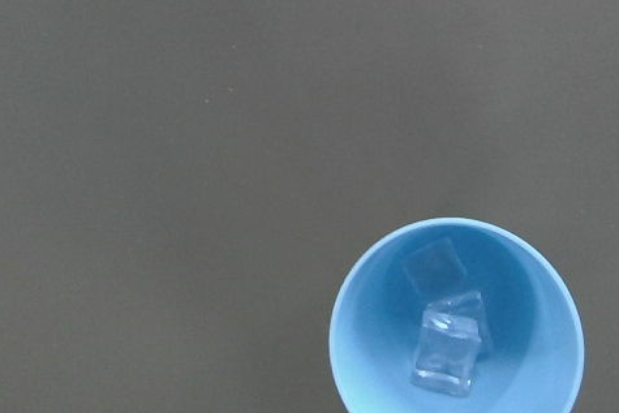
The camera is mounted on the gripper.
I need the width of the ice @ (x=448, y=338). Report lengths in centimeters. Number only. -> 2.3
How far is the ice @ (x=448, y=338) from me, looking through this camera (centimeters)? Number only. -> 24.7
